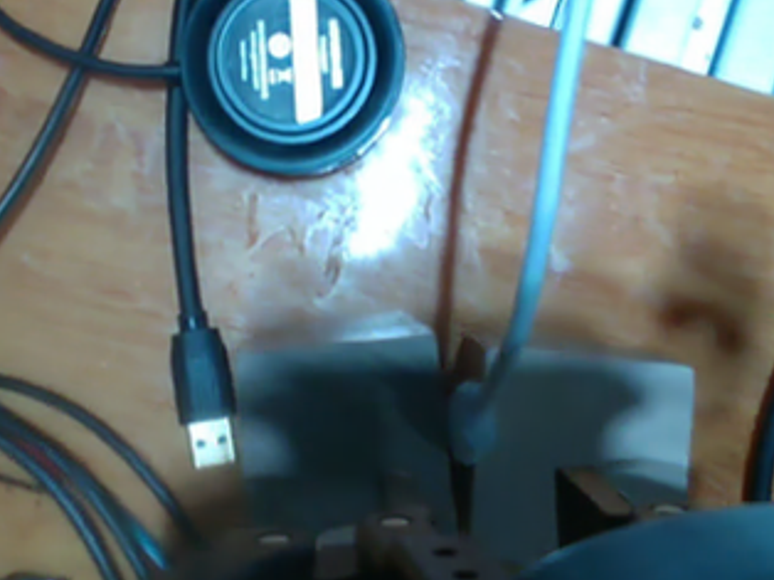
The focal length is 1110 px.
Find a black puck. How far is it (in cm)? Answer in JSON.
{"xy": [292, 33], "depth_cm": 29.3}
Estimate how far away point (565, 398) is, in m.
0.262
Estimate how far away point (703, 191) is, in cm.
31.1
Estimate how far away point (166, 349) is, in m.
0.313
